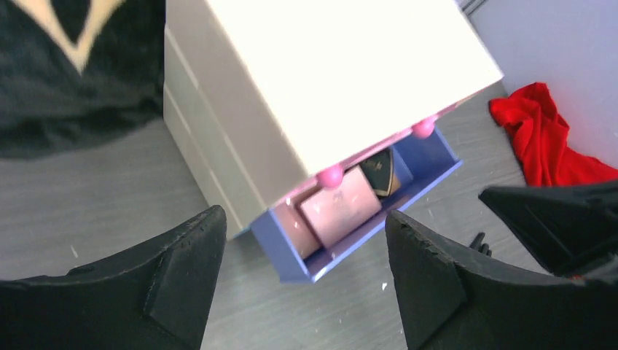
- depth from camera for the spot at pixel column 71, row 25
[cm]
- It's about 23.5 centimetres away.
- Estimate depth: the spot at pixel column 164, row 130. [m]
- I'd estimate 0.383 metres.
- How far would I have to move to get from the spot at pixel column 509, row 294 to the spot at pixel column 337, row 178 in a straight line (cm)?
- Somewhere around 16.2 centimetres.
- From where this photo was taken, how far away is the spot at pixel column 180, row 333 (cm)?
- 9.6 centimetres or so.
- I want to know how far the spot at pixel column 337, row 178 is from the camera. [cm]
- Roughly 21.7 centimetres from the viewpoint.
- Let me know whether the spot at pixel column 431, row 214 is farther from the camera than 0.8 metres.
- no
